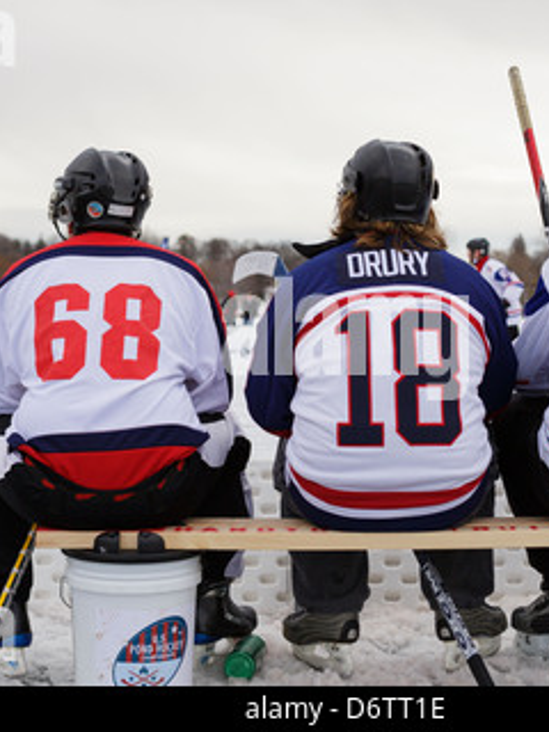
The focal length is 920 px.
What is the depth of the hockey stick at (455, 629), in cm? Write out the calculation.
Endpoints: (420, 557), (489, 686)
Real size ≈ 40.3 cm
Apparent size = √((489 - 420)² + (686 - 557)²) = 146 px
Distance from the camera = focal length × real size / apparent size = 920 × 40.3 / 146 = 253.9 cm
